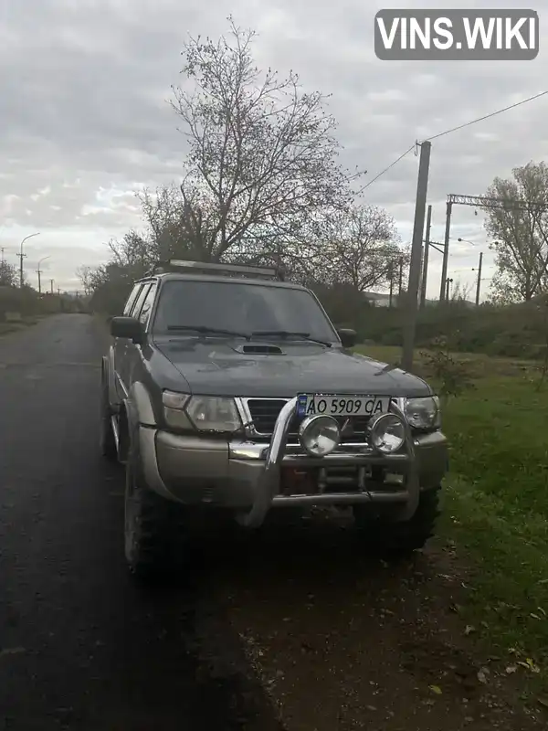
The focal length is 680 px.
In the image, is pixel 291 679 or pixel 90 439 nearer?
pixel 291 679

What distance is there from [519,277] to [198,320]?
41779 mm

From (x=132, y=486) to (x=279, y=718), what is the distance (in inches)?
66.5

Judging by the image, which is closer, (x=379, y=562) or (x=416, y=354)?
(x=379, y=562)

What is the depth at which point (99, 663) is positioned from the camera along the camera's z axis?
3.06 metres

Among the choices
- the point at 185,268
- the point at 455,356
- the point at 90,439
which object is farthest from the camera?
the point at 455,356

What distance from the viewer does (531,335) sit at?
2502 centimetres

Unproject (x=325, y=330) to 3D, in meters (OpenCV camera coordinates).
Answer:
(0.42, -0.29, 5.54)

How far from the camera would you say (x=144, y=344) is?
4.83 metres

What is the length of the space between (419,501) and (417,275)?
23.0 feet

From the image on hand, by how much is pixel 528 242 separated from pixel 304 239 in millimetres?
29262

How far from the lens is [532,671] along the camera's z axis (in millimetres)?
3115

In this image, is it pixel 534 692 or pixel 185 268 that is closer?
pixel 534 692

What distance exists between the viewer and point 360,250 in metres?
22.8

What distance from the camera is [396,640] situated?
3.35 metres

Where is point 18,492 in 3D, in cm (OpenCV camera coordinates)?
(-211, 104, 564)

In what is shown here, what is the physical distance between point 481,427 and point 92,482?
4949mm

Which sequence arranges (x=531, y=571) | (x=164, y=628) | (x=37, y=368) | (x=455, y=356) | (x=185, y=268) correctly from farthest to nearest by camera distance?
(x=455, y=356) > (x=37, y=368) > (x=185, y=268) > (x=531, y=571) > (x=164, y=628)

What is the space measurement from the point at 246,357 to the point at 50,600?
1.75m

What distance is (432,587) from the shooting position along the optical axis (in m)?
4.01

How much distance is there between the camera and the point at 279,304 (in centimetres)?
553

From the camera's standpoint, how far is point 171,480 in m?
3.43

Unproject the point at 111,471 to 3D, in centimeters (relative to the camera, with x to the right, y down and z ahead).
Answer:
(-154, 100, 650)
